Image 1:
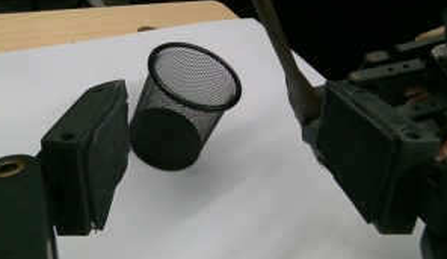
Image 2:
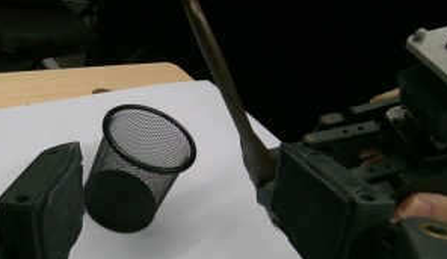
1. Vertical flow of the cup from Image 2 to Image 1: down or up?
up
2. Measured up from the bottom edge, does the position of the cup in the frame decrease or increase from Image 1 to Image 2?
decrease
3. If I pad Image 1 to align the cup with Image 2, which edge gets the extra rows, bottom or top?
top
